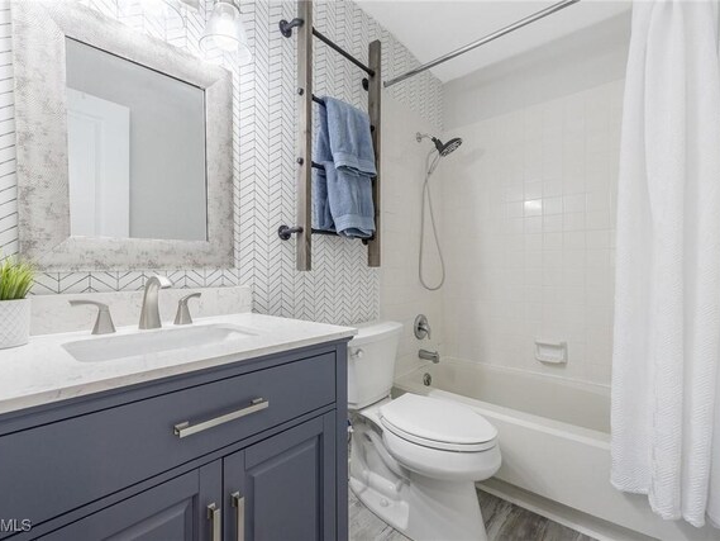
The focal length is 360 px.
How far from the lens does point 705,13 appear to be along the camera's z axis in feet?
3.77

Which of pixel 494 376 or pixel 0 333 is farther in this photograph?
pixel 494 376

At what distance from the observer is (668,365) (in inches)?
44.3

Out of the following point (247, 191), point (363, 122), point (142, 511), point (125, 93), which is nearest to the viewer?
point (142, 511)

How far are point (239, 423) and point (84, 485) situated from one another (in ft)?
0.83

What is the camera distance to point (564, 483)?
4.50ft

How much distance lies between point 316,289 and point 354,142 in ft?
2.12

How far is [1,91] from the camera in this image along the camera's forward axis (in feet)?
2.63

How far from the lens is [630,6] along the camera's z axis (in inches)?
69.5

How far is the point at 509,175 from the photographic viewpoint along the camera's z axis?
2.16 m

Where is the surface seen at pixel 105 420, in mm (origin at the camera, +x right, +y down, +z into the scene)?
(-389, 228, 532)

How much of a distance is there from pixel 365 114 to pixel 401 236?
704 millimetres

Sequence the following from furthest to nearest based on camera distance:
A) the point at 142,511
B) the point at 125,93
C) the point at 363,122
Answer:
1. the point at 363,122
2. the point at 125,93
3. the point at 142,511

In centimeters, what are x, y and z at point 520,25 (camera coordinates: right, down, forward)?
(67, -103, 152)

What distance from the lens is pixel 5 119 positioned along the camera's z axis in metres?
0.81

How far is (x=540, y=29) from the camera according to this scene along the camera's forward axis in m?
1.92

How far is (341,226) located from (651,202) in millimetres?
1070

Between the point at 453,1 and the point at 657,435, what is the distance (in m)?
1.94

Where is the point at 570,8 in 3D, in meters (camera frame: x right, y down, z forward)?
(1.03, -1.29, 1.78)

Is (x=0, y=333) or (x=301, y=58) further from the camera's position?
(x=301, y=58)

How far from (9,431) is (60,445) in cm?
6

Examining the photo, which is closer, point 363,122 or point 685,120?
point 685,120

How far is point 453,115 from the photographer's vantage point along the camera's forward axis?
7.82ft
